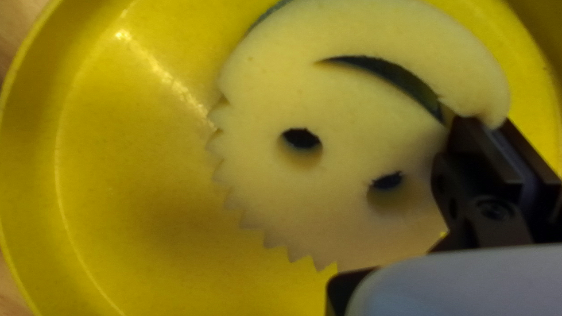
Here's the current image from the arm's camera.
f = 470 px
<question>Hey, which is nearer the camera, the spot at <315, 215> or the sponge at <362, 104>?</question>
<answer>The sponge at <362, 104>.</answer>
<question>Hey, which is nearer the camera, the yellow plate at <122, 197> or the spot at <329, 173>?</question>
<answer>The spot at <329, 173>.</answer>
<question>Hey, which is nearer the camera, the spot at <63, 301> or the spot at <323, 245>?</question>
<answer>The spot at <323, 245>.</answer>
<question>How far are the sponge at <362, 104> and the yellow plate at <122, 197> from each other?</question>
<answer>0.116 m.</answer>
